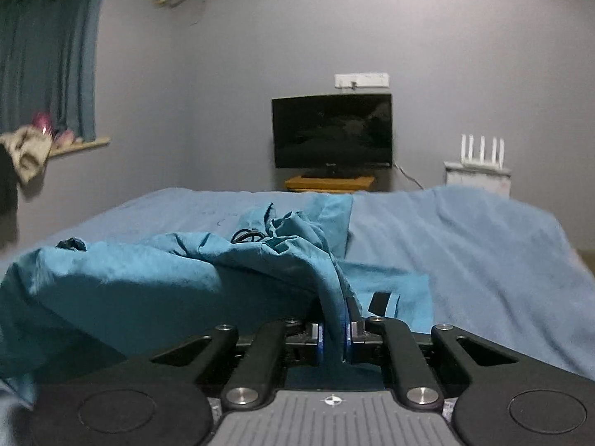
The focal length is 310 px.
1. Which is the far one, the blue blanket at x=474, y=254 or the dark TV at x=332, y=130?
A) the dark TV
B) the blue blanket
A) the dark TV
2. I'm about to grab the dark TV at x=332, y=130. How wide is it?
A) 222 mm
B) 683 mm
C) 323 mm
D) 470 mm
D) 470 mm
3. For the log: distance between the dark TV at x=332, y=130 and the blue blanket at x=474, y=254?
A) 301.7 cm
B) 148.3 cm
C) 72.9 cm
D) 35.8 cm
B) 148.3 cm
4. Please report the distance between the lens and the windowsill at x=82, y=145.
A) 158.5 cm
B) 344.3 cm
A) 158.5 cm
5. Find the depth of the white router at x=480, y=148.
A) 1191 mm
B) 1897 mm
B) 1897 mm
